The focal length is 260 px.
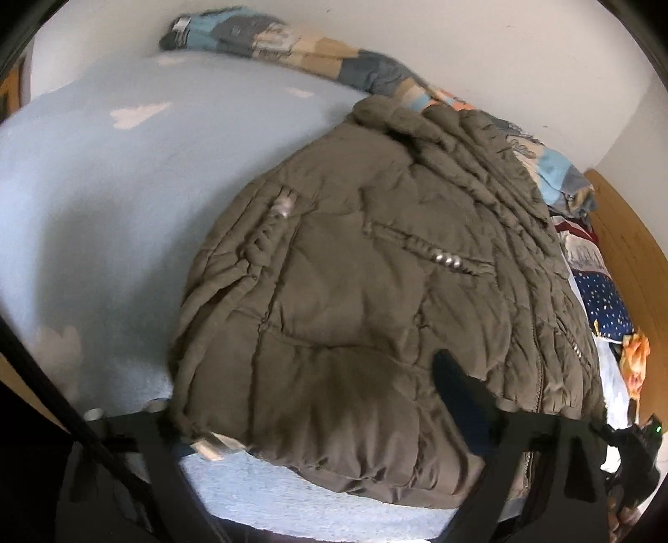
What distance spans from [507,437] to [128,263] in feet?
0.628

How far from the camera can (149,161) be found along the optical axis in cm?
16.6

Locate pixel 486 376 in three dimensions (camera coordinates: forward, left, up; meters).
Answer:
(0.140, -0.102, -0.065)

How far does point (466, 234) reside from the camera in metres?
0.207

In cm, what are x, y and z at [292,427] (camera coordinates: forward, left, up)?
(8.5, 1.5, -5.6)

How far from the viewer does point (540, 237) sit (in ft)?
0.991

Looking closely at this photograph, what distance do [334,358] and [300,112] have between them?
361 millimetres

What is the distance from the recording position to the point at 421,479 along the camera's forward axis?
90 millimetres

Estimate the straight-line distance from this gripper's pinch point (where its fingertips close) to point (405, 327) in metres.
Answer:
0.042

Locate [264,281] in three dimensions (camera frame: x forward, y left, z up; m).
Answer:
(0.112, 0.031, -0.001)

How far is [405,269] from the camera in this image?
0.158m

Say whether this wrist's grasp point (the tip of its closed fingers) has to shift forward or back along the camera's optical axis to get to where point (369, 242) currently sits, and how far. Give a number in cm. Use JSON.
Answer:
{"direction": "forward", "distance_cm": 2.6}

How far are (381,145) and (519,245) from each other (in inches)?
8.60

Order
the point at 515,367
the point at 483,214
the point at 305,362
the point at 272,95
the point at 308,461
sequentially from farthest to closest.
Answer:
the point at 272,95 → the point at 483,214 → the point at 515,367 → the point at 305,362 → the point at 308,461

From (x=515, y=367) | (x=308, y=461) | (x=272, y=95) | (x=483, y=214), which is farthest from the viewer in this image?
(x=272, y=95)

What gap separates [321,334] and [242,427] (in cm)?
5.4

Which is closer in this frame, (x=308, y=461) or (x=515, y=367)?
(x=308, y=461)

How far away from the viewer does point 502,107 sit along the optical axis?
2.613 ft

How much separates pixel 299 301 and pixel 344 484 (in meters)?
0.095

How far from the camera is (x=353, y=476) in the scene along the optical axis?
85mm

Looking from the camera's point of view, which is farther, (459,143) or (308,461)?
(459,143)

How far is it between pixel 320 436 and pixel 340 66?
2.599 ft

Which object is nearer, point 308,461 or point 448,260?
point 308,461

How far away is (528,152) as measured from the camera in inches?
24.44

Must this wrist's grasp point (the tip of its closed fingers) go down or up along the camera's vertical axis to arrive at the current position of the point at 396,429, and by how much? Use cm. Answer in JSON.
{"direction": "down", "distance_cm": 3.2}

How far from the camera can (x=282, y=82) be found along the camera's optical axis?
41.6 centimetres

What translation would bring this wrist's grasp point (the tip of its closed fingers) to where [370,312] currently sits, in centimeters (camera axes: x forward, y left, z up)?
(0.1, -2.0, 1.7)
